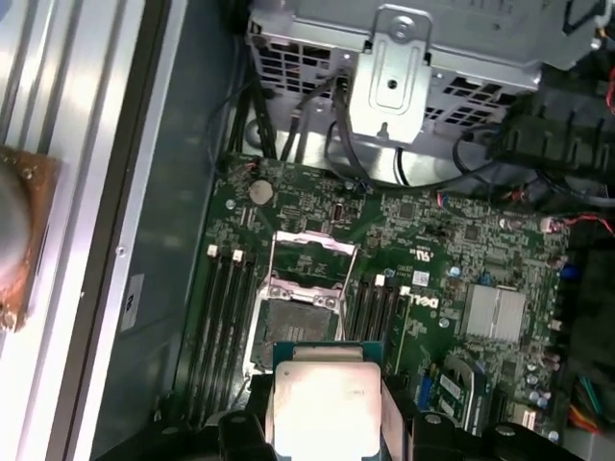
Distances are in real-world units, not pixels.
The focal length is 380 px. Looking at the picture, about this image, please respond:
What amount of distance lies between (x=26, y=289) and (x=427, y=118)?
1.242 ft

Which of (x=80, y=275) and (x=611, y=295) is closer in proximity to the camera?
(x=611, y=295)

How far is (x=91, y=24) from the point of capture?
1.132 feet

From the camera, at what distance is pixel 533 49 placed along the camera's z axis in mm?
244

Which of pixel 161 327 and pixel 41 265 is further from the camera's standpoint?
pixel 41 265

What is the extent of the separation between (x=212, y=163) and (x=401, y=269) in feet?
0.572

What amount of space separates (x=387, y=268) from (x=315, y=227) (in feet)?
0.227

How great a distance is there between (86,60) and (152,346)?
26.8 centimetres

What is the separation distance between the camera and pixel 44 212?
33.2 centimetres

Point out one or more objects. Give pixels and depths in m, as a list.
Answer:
- cpu [322,404]: 0.150 m
- motherboard socket [303,293]: 0.309 m

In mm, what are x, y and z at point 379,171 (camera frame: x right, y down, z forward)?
(65, -56, 337)

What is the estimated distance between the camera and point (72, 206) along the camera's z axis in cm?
33.9

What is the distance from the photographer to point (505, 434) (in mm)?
101

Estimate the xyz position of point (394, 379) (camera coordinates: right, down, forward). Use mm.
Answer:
(34, 55, 143)

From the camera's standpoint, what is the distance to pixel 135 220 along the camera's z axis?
0.553 feet

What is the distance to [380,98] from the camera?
0.791 ft

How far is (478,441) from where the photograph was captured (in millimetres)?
105
